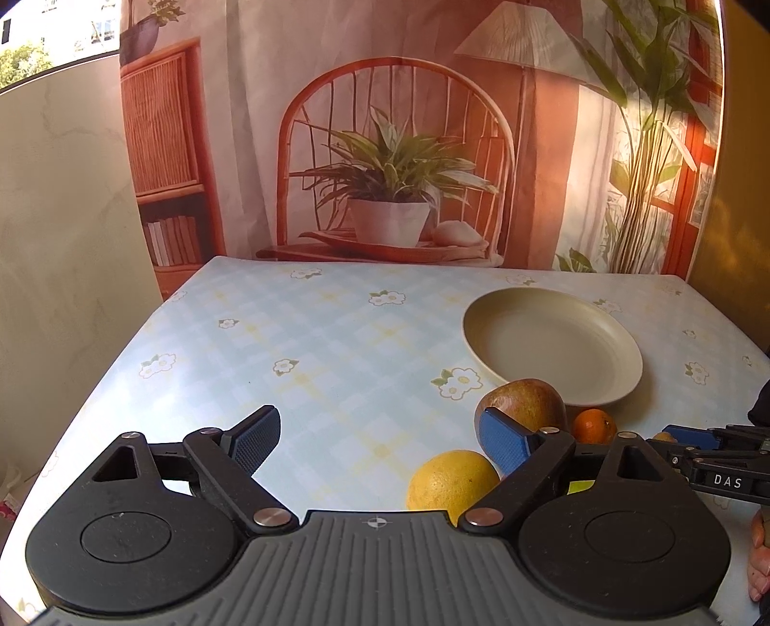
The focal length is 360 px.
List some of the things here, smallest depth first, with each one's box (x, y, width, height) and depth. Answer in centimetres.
1. yellow round fruit: [406, 450, 94, 75], 18.1 cm
2. brown round fruit: [475, 378, 92, 54], 21.9 cm
3. small orange fruit: [572, 408, 45, 36], 23.2 cm
4. beige plate: [463, 287, 179, 119], 36.0 cm

